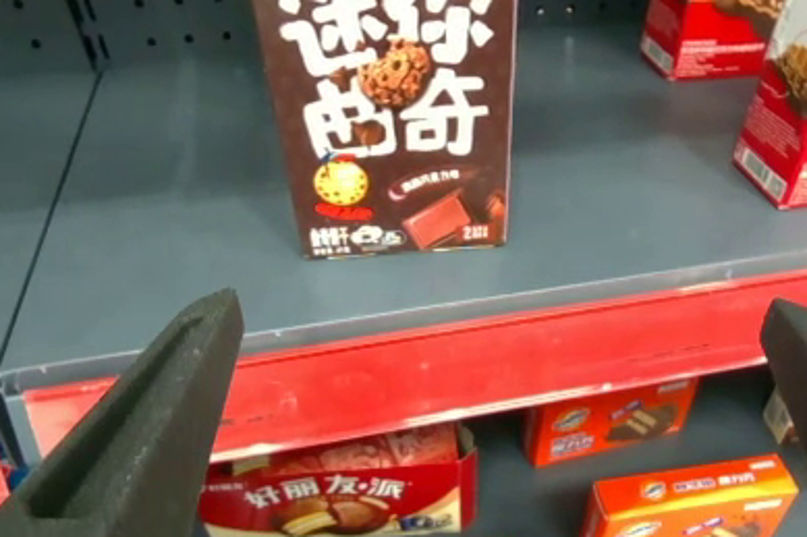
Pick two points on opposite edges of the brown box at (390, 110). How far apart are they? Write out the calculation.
True size ≈ 8.8 cm
Edges: (276, 110), (511, 110)
Apparent size = 511 - 276 = 235 px
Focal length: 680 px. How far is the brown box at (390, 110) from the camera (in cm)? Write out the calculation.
Depth = focal length × true size / apparent size = 680 × 8.8 / 235 = 25.5 cm
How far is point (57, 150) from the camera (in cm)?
37.2
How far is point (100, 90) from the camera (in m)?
0.423
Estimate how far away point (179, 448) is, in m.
0.093
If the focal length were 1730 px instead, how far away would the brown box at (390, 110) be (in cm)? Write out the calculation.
Depth = focal length × true size / apparent size = 1730 × 8.8 / 235 = 64.8 cm
